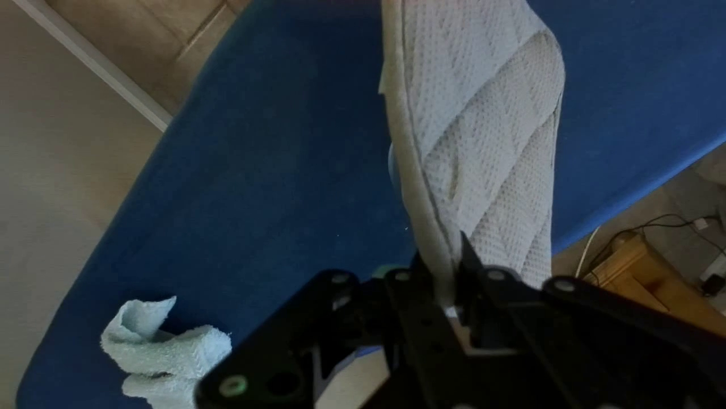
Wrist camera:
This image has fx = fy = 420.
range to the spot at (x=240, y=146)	0.360 meters
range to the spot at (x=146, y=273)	0.406 meters
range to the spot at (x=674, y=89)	0.344 meters
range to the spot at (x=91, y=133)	0.948 meters
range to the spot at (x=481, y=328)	0.123 meters
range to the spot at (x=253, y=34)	0.325 meters
